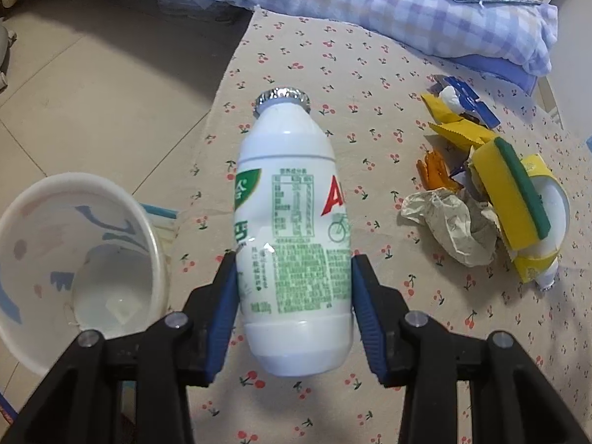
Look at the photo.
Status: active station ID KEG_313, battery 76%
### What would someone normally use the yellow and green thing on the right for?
Scrubbing and washing dishes

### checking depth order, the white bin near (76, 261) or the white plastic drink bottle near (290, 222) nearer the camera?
the white plastic drink bottle

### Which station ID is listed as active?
KEG_313

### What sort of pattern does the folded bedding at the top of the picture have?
It has a blue and white checked pattern.

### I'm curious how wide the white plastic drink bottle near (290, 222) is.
4.4 cm

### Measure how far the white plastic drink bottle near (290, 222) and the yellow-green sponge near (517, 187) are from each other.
18.1 cm

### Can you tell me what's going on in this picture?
A black gripper is positioned around a white bottle above a cherry-print cloth, with a white bin to the left and a sponge among crumpled wrappers to the right.

